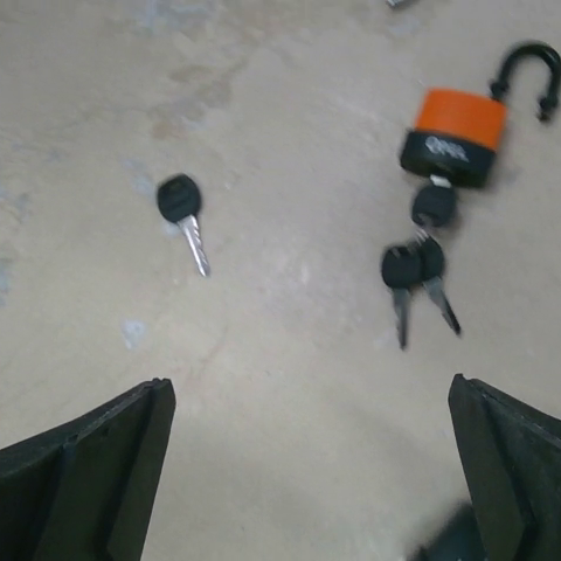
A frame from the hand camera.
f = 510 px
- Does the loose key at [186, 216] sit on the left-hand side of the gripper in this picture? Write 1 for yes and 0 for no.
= 1
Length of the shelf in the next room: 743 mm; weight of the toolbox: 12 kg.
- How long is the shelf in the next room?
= The shelf in the next room is 743 mm long.
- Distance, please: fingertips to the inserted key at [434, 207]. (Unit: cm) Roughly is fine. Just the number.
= 14
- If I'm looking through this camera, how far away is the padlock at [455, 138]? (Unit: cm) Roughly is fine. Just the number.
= 25
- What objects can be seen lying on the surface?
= A padlock and several keys
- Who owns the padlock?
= Can't tell from the photo
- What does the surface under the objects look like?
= It is a pale greyish-beige surface with uneven stains and lighter blotches.
